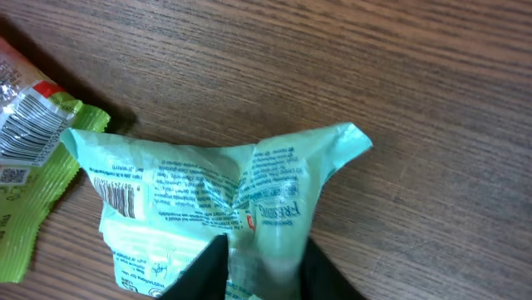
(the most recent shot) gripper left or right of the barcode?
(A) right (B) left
(A)
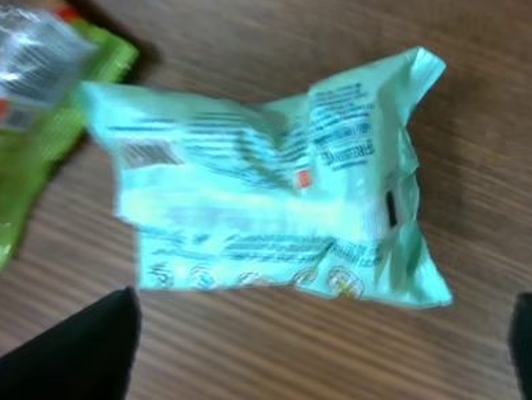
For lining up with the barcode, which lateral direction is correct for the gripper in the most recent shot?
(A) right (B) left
(B)
